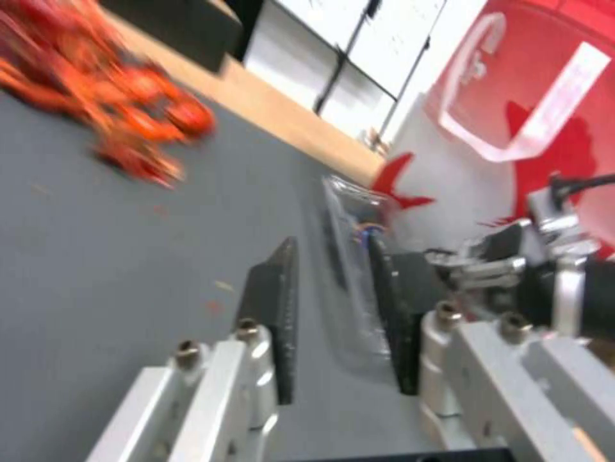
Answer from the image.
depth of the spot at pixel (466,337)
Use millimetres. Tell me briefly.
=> The spot at pixel (466,337) sits 73 mm from the camera.
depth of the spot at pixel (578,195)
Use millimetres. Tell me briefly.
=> The spot at pixel (578,195) sits 296 mm from the camera.
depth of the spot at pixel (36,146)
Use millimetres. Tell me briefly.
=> The spot at pixel (36,146) sits 204 mm from the camera.
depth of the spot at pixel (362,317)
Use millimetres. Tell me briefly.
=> The spot at pixel (362,317) sits 286 mm from the camera.
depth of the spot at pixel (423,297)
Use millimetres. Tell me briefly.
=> The spot at pixel (423,297) sits 95 mm from the camera.
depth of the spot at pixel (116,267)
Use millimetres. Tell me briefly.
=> The spot at pixel (116,267) sits 181 mm from the camera.
